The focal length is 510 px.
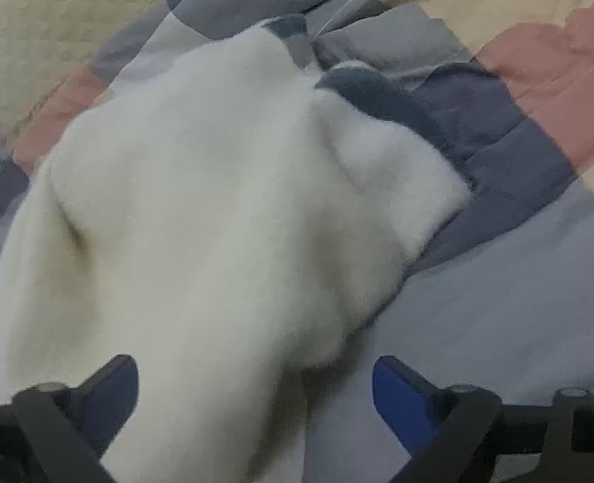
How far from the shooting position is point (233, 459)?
0.23 meters

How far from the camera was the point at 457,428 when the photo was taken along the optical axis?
3.05 inches

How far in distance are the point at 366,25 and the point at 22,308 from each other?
39.8 centimetres

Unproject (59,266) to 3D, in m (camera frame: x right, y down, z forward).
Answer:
(-0.178, 0.019, 0.352)

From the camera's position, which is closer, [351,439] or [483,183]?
[351,439]

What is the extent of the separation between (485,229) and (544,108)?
0.09m

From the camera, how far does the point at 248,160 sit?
0.977ft

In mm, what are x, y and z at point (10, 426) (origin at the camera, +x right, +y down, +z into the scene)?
(-49, 32, 73)

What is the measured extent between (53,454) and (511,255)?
215mm

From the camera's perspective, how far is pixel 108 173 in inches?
14.68

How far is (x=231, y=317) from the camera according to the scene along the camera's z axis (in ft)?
0.79

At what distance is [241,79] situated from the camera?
0.39 m

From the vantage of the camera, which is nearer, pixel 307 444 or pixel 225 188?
pixel 307 444

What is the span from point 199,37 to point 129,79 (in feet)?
0.46

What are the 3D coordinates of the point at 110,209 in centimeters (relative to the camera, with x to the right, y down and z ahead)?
(-14.3, -2.5, 37.2)

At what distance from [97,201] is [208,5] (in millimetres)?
355

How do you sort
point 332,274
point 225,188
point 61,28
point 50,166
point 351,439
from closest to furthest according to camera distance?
point 351,439, point 332,274, point 225,188, point 50,166, point 61,28

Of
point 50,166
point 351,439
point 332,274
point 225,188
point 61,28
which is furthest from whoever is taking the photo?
point 61,28

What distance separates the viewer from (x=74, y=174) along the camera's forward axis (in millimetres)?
389

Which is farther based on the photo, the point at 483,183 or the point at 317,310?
the point at 483,183

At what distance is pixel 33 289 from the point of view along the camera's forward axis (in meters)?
0.34

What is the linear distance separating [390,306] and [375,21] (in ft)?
1.07

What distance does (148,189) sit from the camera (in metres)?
0.35
